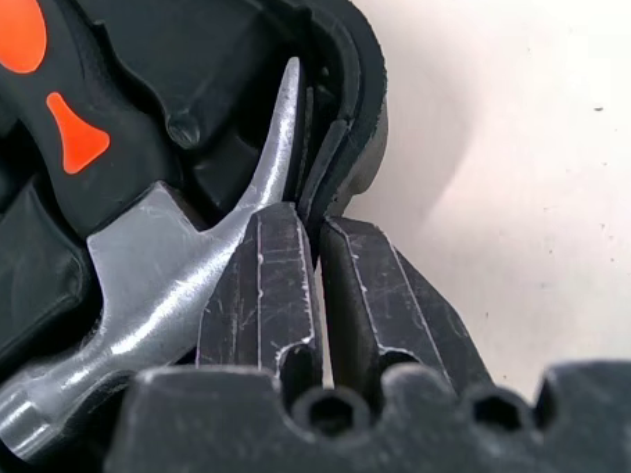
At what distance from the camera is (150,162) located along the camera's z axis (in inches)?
4.95

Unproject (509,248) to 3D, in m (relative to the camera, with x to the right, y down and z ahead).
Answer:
(0.047, 0.003, 0.136)

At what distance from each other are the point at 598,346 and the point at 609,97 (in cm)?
6.1

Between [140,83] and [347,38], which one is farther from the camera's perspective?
[140,83]

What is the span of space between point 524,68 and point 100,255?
0.385 feet

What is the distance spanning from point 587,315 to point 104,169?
117mm

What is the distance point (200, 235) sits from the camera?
0.373 ft

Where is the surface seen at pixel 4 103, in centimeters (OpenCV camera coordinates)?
(-8.6, -3.7, 14.3)

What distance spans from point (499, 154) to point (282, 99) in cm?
6.3

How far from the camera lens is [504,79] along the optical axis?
147 mm

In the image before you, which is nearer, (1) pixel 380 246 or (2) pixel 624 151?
(1) pixel 380 246

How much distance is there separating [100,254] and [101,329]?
0.017 meters

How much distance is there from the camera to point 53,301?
0.414ft

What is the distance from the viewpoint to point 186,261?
0.369ft

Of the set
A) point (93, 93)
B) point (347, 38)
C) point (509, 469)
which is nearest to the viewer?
point (509, 469)

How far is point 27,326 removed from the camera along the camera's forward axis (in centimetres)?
12.7

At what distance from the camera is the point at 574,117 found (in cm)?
14.1

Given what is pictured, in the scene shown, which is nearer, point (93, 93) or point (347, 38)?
point (347, 38)

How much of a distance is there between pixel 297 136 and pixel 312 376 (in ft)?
0.186

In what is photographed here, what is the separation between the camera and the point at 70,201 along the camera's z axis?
0.129 metres

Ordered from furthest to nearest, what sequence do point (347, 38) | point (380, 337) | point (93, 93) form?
point (93, 93) → point (347, 38) → point (380, 337)

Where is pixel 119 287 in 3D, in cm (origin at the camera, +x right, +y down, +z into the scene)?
(-4.3, 1.1, 12.0)

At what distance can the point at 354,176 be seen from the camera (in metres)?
0.108
